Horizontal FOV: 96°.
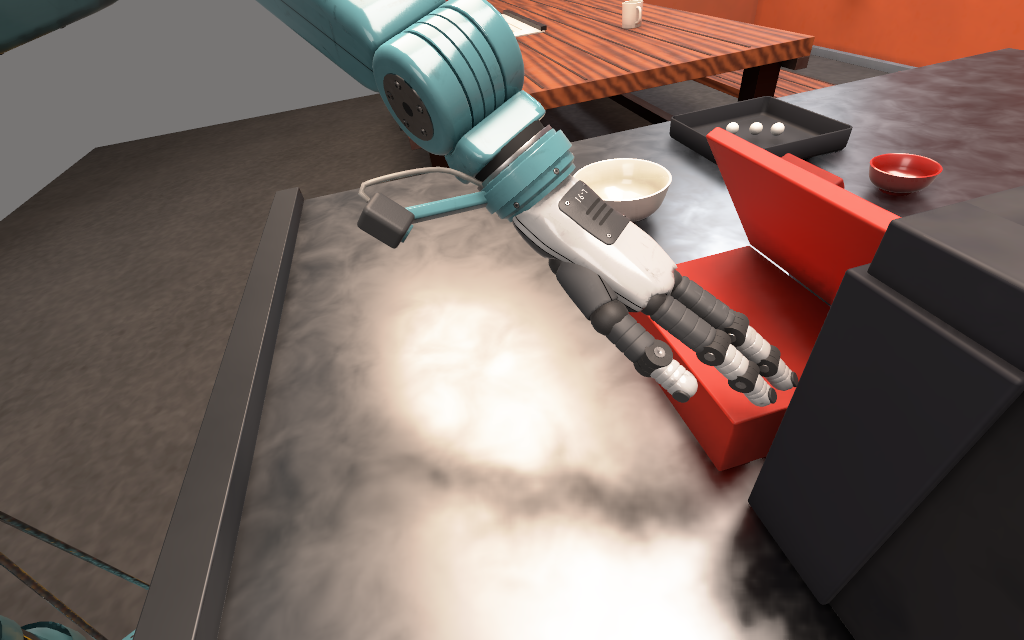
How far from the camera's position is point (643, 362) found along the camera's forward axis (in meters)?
0.264

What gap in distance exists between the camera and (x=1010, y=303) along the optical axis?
0.148 m

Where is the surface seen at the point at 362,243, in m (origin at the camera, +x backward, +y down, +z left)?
(-0.676, -0.112, 0.218)

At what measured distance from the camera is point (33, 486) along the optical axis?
58.94 inches

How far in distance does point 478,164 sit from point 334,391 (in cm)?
29.2

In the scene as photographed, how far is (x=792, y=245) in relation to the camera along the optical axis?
367 mm

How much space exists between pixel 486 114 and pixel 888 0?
4.843 m

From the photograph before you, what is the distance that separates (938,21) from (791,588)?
4.597 m

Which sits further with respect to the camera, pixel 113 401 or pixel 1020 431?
pixel 113 401

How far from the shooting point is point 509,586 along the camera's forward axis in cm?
30.4

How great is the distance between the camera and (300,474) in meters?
0.388

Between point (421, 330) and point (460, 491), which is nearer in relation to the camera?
point (460, 491)

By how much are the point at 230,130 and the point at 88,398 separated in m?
3.575

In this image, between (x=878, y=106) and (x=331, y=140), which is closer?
(x=878, y=106)

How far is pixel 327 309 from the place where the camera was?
56.2 cm

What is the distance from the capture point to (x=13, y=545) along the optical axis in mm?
1344

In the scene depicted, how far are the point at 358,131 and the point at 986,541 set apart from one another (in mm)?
4414

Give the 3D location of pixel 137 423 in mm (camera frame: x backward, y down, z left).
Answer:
(-1656, 370, 1340)

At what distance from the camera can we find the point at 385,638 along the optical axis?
0.289m

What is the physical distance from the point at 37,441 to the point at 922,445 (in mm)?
2388

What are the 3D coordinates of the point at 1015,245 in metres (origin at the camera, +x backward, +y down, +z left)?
(-0.159, -0.026, -0.173)

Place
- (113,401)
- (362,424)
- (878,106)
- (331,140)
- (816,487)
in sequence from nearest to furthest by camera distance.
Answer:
(816,487) → (362,424) → (878,106) → (113,401) → (331,140)

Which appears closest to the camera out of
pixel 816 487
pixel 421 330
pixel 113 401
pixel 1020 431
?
pixel 1020 431
